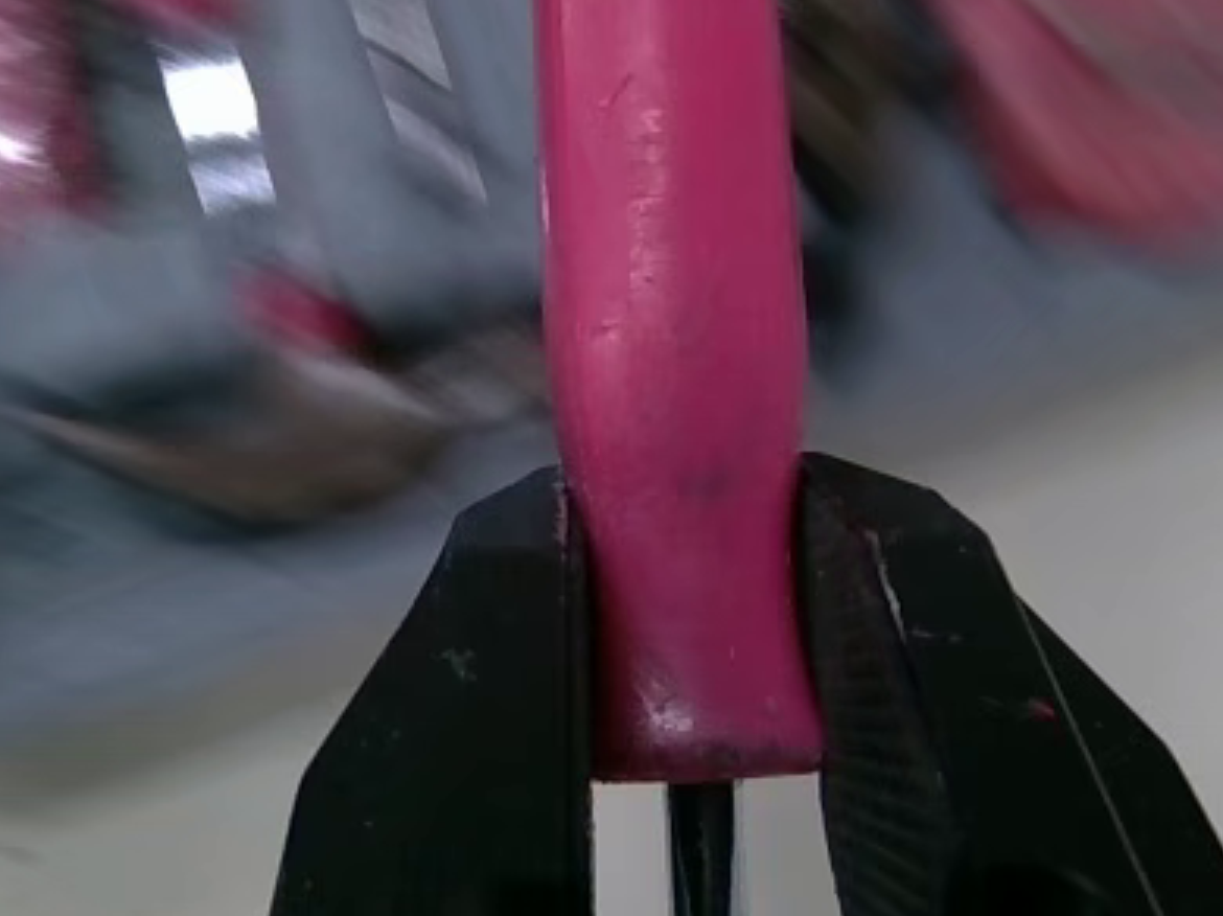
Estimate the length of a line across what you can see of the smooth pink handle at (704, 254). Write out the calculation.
Physical size ≈ 2.0 cm
Edge pixels: (545, 266), (799, 248)
Size in the image = √((799 − 545)² + (266 − 248)²) = 255 px
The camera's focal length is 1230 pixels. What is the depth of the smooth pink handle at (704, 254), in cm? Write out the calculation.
Distance from the camera = focal length × physical size / size in the image = 1230 × 2.0 / 255 = 9.6 cm
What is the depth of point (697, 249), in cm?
9.1
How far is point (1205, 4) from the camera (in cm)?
18.5
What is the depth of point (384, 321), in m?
0.175
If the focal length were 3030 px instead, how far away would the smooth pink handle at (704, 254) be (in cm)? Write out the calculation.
Distance from the camera = focal length × physical size / size in the image = 3030 × 2.0 / 255 = 23.8 cm
